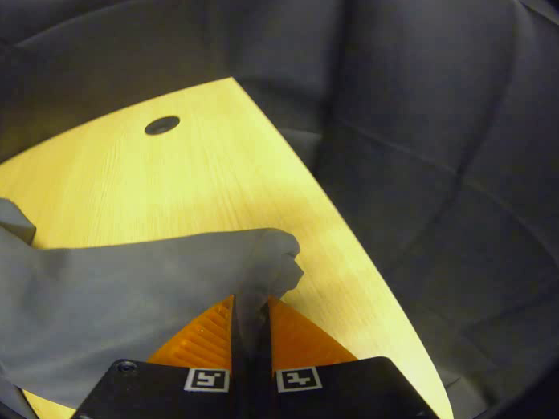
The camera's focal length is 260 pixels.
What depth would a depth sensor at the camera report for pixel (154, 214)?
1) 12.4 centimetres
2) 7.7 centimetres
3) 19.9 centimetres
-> 3)
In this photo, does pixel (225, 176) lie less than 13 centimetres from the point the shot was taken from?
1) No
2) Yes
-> 1)
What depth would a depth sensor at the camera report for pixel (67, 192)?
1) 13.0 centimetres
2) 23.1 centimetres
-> 2)
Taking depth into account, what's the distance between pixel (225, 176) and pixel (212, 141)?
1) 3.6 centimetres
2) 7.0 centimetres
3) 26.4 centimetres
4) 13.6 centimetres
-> 2)
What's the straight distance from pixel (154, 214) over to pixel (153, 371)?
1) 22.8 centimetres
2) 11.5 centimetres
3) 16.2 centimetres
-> 3)
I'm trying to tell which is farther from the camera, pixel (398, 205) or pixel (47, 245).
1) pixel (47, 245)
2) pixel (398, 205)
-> 2)
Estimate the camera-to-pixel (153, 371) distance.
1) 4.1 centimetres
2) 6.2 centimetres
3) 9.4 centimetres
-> 2)
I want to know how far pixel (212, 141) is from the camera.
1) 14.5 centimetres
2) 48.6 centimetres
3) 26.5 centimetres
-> 3)
